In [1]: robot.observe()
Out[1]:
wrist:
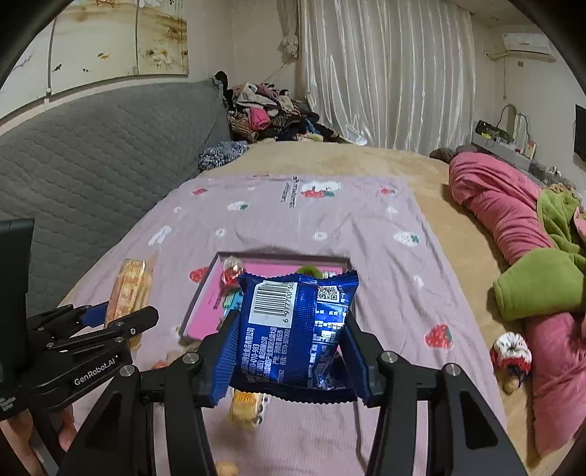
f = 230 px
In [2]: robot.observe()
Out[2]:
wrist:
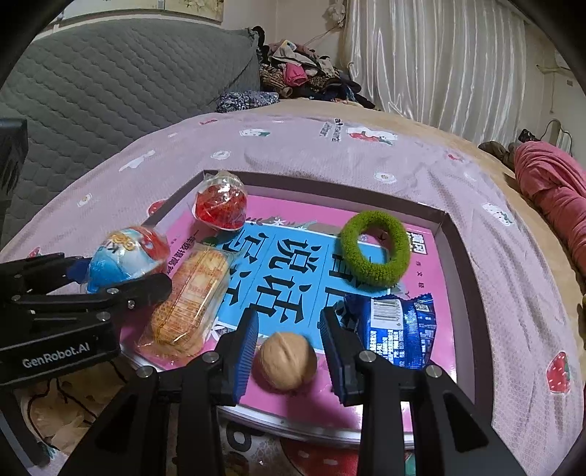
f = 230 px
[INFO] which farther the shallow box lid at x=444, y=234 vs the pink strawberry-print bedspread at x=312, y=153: pink strawberry-print bedspread
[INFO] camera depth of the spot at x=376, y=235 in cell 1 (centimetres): 56.0
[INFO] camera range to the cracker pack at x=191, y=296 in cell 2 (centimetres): 13.4
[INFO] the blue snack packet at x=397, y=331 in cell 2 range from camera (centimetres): 12.0
